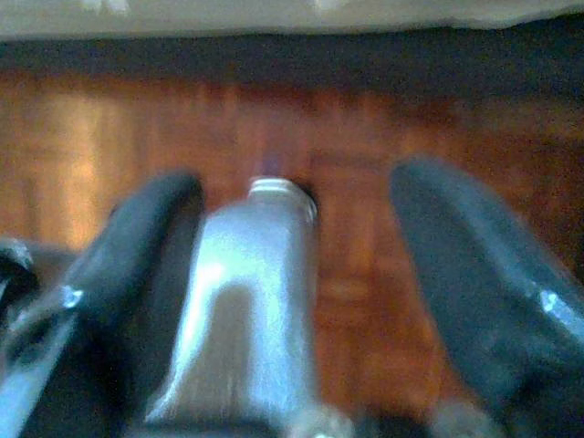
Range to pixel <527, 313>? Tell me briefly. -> Relative to the camera, pixel <527, 313> sits at a depth of 5.5 centimeters.
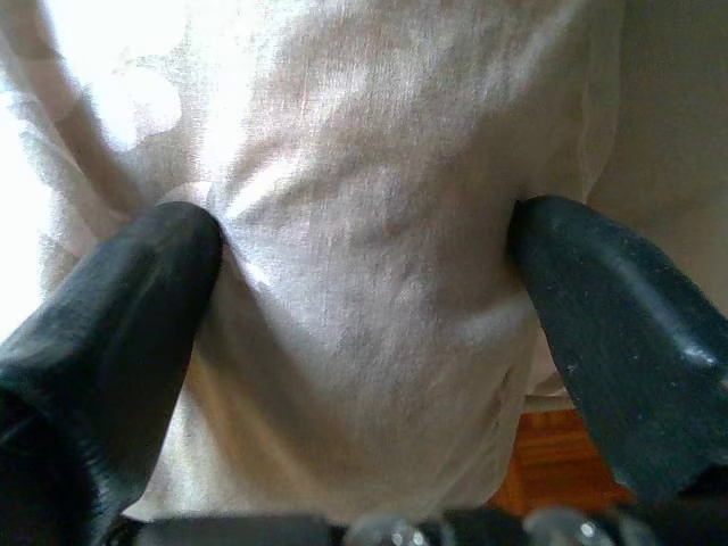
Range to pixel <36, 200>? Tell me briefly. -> Relative to the camera, pixel <36, 200> sits at a depth of 8.0 centimeters.
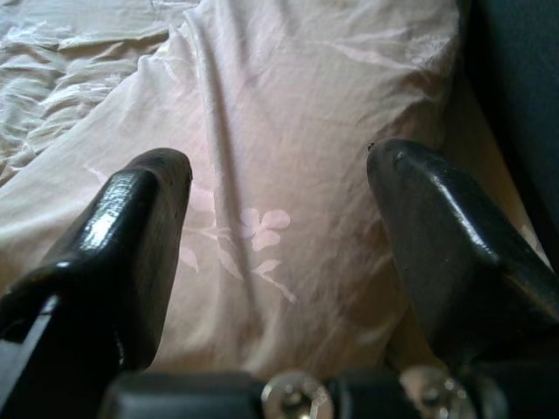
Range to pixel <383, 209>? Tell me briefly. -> Relative to the camera, pixel <383, 209> sits at a depth of 9.2 centimeters.
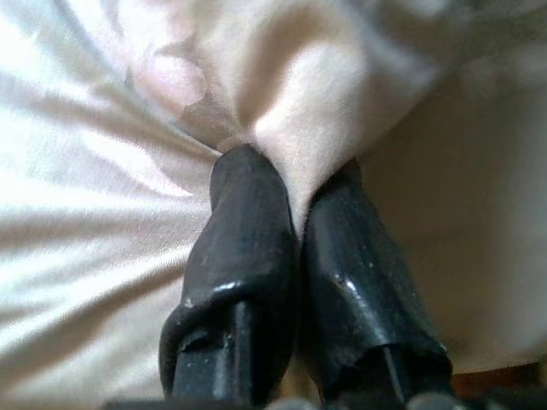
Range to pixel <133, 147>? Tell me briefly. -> Relative to the camera, pixel <133, 147> sits at a depth of 9.5 centimeters.
